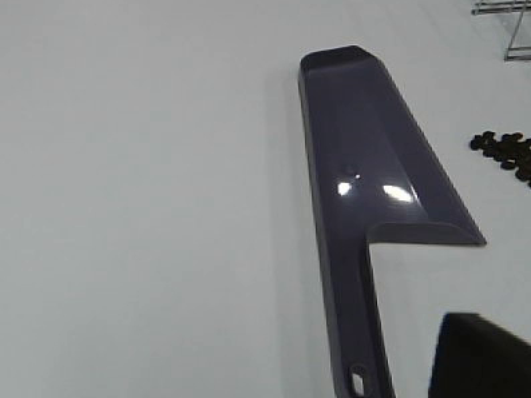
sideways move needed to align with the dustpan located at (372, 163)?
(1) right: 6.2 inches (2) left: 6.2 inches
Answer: (1)
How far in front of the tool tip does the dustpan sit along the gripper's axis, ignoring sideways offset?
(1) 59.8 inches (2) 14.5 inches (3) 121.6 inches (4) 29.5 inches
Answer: (2)
